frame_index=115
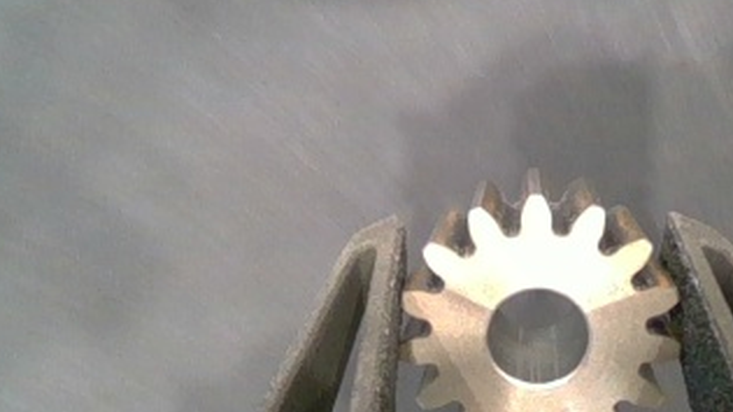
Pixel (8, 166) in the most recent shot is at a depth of eight inches.
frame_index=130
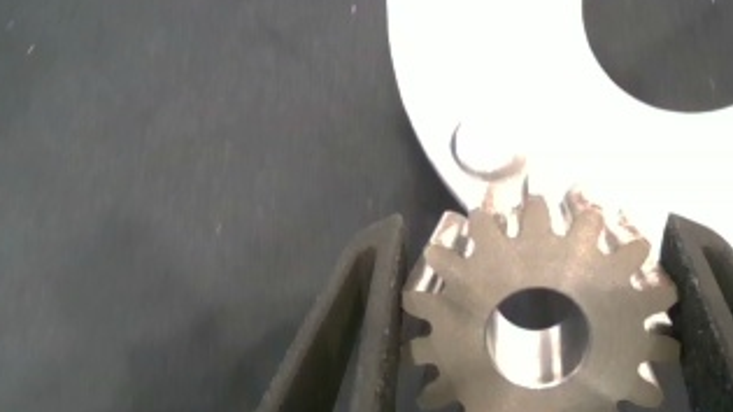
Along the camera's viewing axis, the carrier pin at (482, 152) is six inches out.
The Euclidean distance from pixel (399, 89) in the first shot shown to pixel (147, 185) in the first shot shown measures three inches.
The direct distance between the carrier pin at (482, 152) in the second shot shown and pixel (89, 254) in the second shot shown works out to five inches.
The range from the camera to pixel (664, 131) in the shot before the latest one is seven inches.
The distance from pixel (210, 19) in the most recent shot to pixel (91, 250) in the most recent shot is three inches.
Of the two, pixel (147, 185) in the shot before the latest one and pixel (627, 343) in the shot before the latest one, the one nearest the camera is pixel (627, 343) in the shot before the latest one.
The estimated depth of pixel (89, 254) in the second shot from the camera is eight inches.
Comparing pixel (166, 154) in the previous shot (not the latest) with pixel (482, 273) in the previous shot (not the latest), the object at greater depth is pixel (166, 154) in the previous shot (not the latest).
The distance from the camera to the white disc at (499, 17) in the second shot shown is seven inches.
